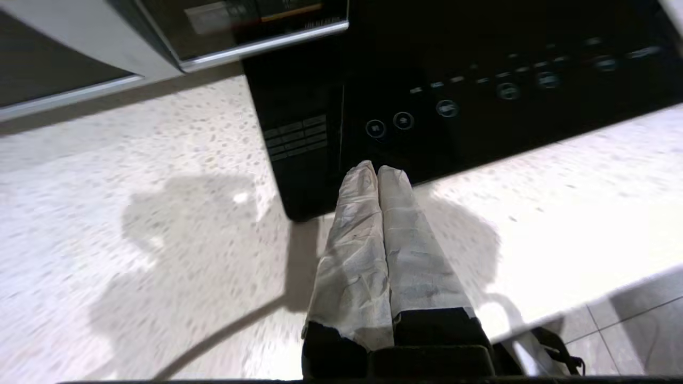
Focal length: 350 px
The point at (158,366) is less than 0.09 m from camera, true?
Options: Yes | No
No
Give the depth of the point at (16,295) relative to the camera.
Options: 0.397 m | 0.199 m | 0.793 m | 1.584 m
0.199 m
How far from the point at (39,223) is the point at (16,295)?
Options: 0.020 m | 0.092 m | 0.009 m | 0.043 m
0.043 m
